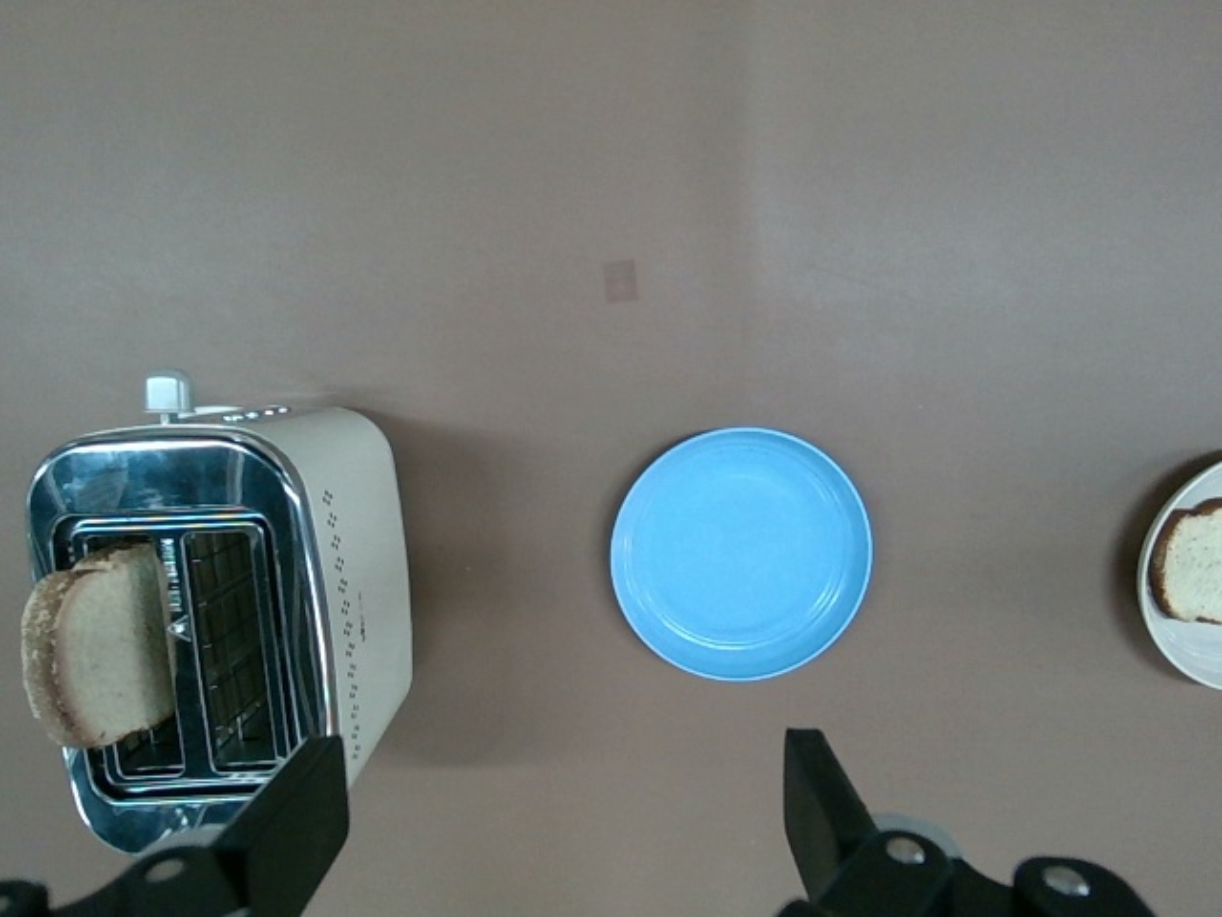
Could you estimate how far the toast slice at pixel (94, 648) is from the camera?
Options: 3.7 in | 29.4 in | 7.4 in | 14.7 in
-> 14.7 in
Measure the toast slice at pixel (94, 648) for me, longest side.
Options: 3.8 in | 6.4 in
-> 3.8 in
